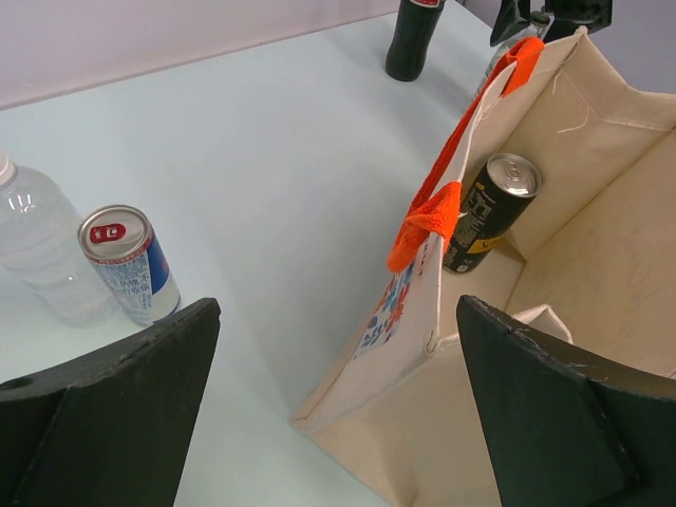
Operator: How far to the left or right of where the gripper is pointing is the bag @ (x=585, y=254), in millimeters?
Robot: right 231 mm
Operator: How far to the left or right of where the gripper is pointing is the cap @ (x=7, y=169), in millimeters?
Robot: left 212 mm
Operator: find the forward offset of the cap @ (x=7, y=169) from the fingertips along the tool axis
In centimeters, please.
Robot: 12.9 cm
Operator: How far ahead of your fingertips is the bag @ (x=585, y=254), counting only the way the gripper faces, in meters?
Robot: 0.164 m
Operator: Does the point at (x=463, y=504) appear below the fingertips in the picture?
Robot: yes
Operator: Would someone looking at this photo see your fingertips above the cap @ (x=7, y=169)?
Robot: no
